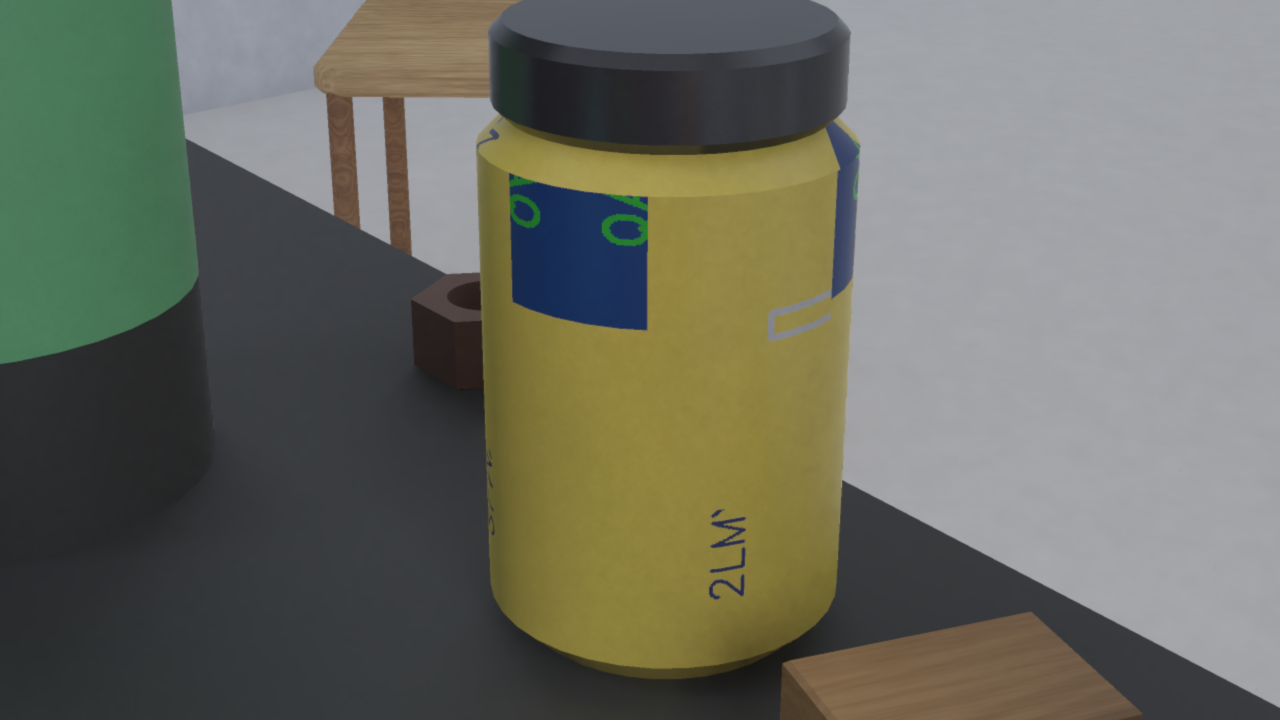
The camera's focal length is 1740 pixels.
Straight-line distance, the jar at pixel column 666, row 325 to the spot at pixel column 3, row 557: 6in.
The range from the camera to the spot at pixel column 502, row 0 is 87in.
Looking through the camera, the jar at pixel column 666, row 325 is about 10in away.
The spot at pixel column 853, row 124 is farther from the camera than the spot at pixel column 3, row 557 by 121in.
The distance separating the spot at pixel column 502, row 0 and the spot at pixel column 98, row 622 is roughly 77in.
